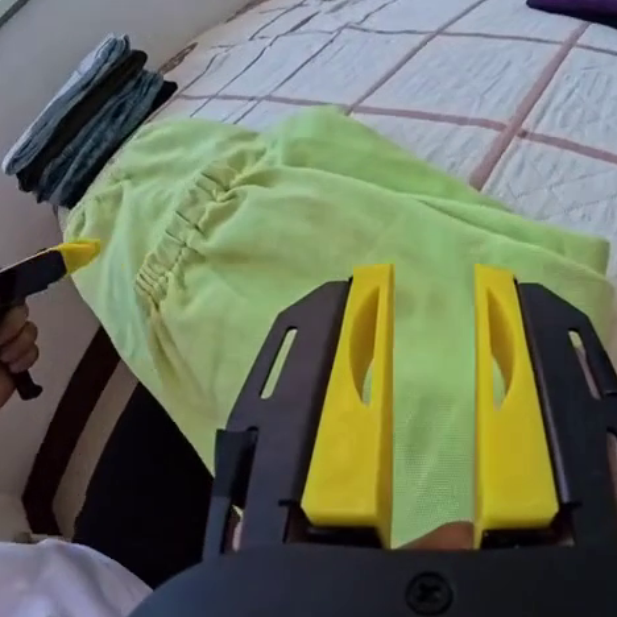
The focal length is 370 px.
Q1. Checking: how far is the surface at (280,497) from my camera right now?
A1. About 6.7 centimetres.

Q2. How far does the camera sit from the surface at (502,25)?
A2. About 34.9 centimetres.

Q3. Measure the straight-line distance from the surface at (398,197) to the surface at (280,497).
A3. About 19.9 centimetres.

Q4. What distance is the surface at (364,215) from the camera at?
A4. About 22.9 centimetres.

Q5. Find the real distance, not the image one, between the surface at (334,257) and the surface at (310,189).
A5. About 6.0 centimetres.

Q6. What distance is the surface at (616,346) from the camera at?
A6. About 14.6 centimetres.

